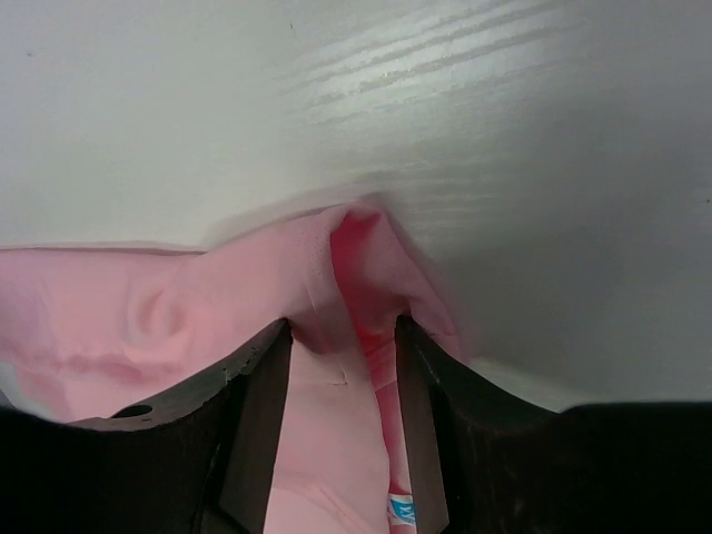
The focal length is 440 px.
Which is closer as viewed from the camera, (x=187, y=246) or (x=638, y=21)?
(x=638, y=21)

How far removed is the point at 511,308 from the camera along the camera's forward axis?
12.5cm

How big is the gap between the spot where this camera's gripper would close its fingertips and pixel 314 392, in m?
0.048

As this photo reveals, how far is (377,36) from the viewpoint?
0.109 meters

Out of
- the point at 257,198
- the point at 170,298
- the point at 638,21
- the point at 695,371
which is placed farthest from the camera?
the point at 170,298

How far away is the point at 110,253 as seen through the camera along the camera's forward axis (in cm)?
24.6

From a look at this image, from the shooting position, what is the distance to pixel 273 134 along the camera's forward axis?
144 millimetres

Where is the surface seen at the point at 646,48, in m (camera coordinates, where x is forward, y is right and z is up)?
(0.082, 0.055, 0.042)

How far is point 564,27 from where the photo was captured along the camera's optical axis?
88 mm

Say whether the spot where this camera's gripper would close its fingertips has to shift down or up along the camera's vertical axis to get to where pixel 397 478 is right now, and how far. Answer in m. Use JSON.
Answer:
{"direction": "down", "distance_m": 0.069}

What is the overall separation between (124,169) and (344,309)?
13.4cm

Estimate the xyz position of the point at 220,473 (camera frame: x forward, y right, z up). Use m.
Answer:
(0.070, -0.022, -0.033)

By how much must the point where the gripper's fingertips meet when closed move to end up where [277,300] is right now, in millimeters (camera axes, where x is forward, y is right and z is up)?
(15, -25, 8)

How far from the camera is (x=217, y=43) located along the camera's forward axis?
0.139 meters

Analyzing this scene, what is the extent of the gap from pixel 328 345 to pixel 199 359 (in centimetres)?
9.7

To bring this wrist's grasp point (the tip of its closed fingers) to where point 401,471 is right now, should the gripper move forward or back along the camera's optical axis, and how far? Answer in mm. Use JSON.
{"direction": "forward", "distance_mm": 33}

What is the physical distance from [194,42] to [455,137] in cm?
9.5

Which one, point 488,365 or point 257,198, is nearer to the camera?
point 488,365

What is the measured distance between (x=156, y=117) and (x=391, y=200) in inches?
4.21

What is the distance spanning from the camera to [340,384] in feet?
0.563

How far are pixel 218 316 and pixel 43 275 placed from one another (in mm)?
196

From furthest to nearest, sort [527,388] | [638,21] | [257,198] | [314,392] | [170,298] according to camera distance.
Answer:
1. [170,298]
2. [314,392]
3. [257,198]
4. [527,388]
5. [638,21]

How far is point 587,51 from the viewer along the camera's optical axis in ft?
0.288

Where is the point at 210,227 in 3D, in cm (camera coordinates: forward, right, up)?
(18.7, -6.3, 1.8)

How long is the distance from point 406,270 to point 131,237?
166 millimetres

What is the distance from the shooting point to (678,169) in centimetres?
8.9
